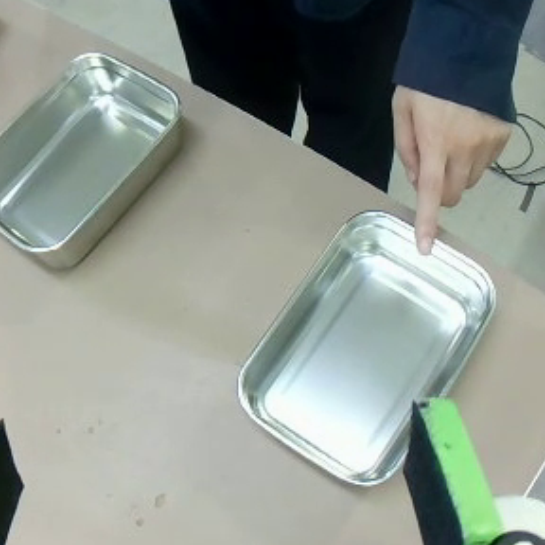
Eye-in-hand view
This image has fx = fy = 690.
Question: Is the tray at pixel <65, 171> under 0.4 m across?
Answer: yes

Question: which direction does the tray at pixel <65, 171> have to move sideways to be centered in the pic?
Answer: right

